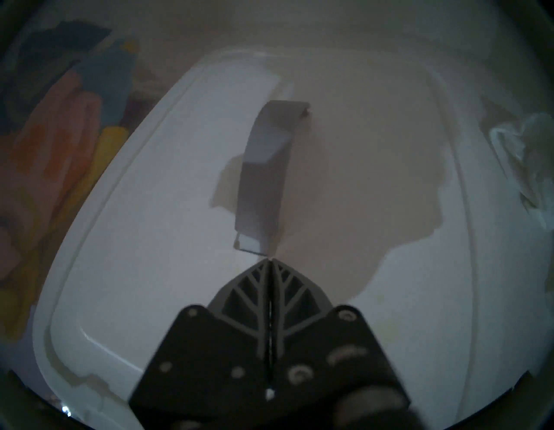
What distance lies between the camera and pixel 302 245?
4.98 inches

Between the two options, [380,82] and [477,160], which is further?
[380,82]

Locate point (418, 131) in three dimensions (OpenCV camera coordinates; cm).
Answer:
(12.2, -6.7, 16.2)

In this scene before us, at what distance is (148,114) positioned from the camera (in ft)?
0.69

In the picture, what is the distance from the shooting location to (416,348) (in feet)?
0.30

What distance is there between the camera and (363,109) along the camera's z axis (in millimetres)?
181

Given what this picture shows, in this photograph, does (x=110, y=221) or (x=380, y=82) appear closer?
(x=110, y=221)

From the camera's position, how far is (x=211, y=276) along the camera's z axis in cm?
12.3

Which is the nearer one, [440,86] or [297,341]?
[297,341]

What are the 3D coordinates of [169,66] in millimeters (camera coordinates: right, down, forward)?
(-154, -214, 279)

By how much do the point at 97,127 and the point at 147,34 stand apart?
408 mm

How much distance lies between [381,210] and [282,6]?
395mm

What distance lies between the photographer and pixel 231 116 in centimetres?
19.4

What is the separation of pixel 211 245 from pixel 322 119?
138mm

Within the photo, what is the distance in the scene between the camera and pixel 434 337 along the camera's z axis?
0.306ft

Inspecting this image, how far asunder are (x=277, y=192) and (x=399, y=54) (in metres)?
0.29

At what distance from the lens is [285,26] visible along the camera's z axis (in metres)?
0.31
